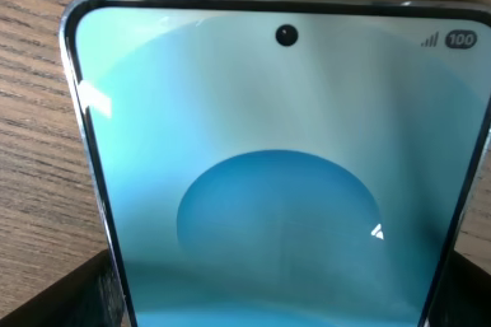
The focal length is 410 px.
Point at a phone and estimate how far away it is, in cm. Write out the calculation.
Location: (286, 115)
Edge pixels: (92, 171), (476, 171)
Size in the image = 476 - 92 = 384 px
Real size: about 6.6 cm
Depth = focal length * real size / size in the image = 410 * 6.6 / 384 = 7.0 cm
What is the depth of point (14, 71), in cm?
7.4
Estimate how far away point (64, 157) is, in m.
0.083
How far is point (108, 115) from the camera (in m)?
0.066
